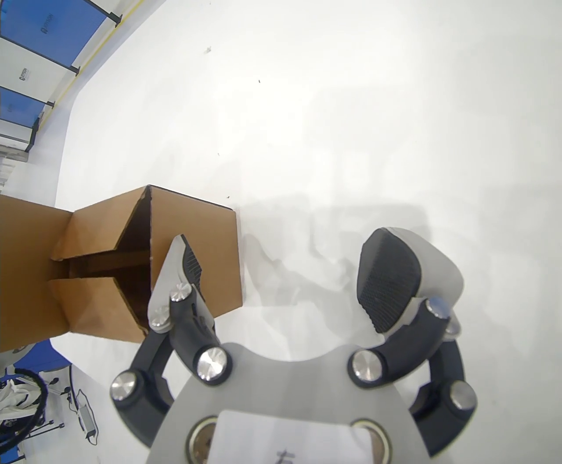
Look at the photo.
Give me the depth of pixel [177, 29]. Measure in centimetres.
28.2 cm.

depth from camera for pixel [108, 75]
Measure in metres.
Somewhere near 0.399 m.

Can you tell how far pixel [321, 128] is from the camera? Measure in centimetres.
Close to 15.7 cm.

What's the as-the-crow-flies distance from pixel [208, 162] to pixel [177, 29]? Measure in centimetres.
23.8 cm or so.

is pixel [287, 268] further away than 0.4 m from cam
nope

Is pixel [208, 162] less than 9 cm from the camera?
nope

